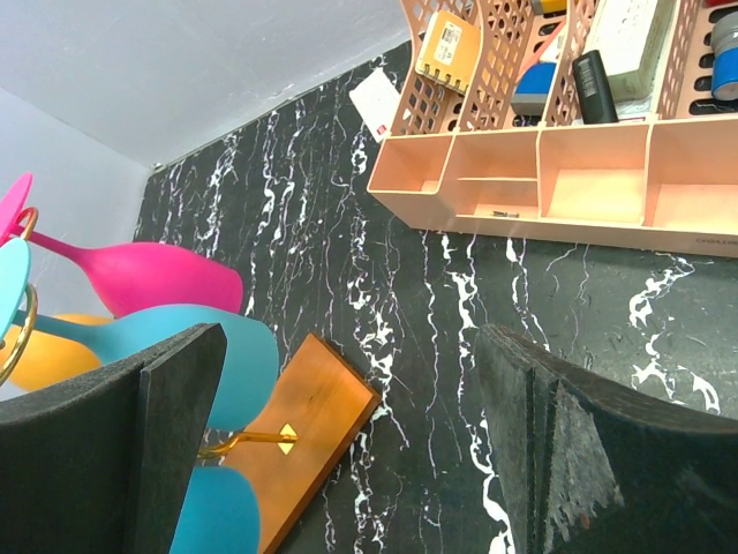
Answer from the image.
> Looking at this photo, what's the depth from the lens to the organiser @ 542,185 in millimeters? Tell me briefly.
388mm, roughly.
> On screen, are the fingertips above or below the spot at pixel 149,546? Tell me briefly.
The fingertips appear above the spot at pixel 149,546 in the camera image.
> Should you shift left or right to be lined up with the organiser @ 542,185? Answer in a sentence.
The answer is right.
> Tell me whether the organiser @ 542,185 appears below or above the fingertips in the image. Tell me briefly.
The organiser @ 542,185 appears above the fingertips in the image.
